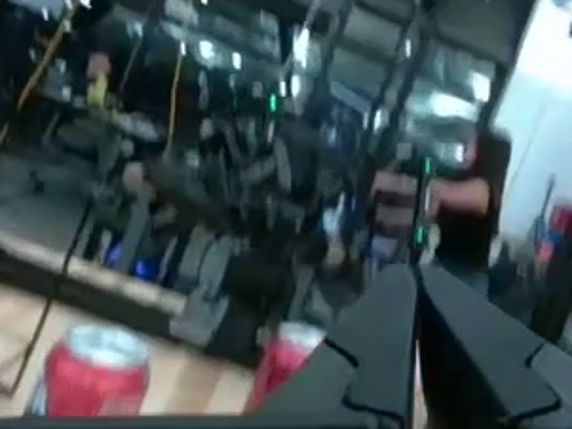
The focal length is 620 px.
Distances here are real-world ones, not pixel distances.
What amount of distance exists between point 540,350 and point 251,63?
12.166ft

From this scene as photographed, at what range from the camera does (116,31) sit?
3636mm

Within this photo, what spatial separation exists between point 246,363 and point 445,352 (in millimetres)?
716

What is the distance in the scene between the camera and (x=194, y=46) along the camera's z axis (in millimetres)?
3648

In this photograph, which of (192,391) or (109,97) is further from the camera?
(109,97)

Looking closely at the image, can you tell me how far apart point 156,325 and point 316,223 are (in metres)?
0.247

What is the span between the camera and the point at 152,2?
3624 mm

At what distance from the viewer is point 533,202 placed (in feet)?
10.848

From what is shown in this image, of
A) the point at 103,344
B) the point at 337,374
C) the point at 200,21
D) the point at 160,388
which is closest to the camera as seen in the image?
the point at 337,374

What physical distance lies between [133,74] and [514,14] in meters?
2.302

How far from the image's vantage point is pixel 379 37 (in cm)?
361.6

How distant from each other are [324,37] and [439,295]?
370.6cm

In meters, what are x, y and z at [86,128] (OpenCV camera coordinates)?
(-1.149, -0.509, 3.716)

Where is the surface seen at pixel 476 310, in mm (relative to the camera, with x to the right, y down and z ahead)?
(26, 13, 83)

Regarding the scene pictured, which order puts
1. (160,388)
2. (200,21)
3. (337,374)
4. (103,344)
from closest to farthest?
(337,374)
(103,344)
(160,388)
(200,21)

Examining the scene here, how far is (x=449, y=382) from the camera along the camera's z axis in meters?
0.081

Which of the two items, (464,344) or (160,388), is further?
(160,388)

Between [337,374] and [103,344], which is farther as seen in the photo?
[103,344]

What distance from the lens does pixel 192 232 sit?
70.8 cm

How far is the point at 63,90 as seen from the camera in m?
3.684

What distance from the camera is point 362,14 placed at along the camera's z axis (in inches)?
142.09

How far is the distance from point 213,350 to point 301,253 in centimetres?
16.3

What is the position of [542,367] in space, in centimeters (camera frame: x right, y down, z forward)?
(2.8, 1.7, 6.6)
